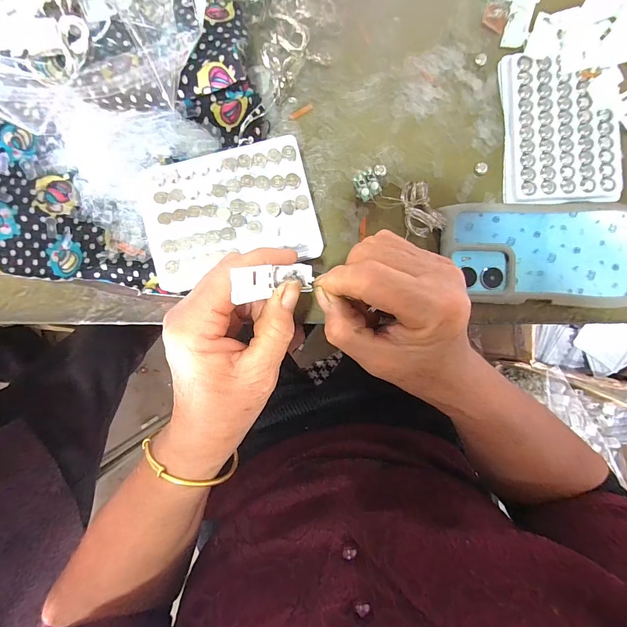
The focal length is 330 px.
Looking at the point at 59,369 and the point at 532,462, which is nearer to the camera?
the point at 532,462

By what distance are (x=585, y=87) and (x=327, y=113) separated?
0.217m

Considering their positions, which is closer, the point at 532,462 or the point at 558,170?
the point at 532,462

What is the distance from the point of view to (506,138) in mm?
286

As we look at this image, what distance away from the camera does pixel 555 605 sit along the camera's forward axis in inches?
7.18

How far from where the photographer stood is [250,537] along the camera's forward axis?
243 millimetres

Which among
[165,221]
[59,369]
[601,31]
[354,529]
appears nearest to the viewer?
[354,529]

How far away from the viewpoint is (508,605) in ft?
0.616

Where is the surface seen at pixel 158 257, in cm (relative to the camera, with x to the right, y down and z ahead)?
(-11.9, -4.3, 25.2)

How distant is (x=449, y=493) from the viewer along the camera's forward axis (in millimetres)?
264

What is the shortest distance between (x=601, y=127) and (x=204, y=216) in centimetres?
33.8

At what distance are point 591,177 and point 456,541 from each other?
0.993ft

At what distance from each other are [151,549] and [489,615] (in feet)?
0.694

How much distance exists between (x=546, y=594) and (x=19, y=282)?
448 millimetres

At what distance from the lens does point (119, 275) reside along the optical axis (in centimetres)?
28.0

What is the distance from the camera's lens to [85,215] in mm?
284

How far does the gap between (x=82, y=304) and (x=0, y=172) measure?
125mm

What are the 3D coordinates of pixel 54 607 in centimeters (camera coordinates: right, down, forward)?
(-18.3, 20.7, 23.2)

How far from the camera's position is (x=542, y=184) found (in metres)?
0.277

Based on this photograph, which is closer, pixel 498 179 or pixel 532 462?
pixel 532 462

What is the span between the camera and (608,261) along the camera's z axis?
27.4cm

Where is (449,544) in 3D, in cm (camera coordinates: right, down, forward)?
(8.6, 14.5, 20.7)

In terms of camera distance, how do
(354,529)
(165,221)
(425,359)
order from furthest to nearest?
1. (165,221)
2. (354,529)
3. (425,359)
